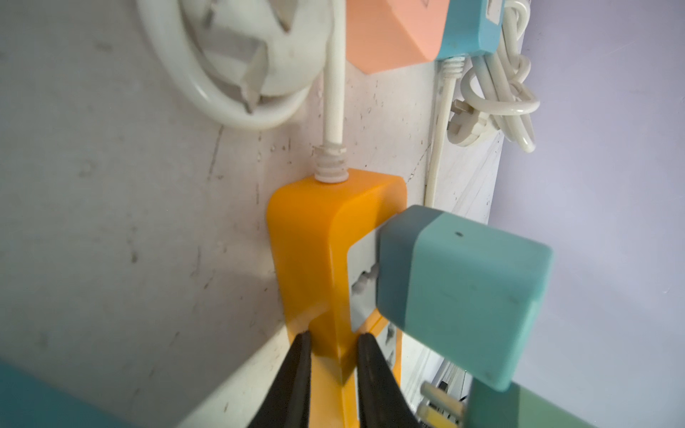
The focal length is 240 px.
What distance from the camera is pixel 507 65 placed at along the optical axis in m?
0.182

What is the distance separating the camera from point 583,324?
432 mm

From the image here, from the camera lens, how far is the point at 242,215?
0.081 meters

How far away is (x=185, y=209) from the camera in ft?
0.221

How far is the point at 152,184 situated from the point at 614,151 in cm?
56.2

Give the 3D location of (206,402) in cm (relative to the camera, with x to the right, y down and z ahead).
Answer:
(-4.6, 6.4, 8.5)

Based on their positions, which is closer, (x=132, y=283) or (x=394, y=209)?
(x=132, y=283)

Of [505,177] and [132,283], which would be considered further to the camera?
[505,177]

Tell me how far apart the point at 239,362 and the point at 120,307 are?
0.048 metres

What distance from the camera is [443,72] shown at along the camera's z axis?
6.49 inches

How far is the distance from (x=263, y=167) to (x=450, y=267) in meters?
0.067

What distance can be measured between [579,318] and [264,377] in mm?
585

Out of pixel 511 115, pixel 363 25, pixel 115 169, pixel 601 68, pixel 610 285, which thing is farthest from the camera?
pixel 610 285

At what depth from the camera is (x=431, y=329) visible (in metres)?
0.082

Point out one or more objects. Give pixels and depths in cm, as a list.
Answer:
- orange strip [307, 229]: 7.2 cm
- light blue plug [463, 281]: 7.0 cm

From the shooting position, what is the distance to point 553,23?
0.380m

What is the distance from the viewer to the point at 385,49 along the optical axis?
0.089 meters

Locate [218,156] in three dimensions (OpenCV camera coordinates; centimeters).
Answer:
(-3.5, -1.5, 7.1)
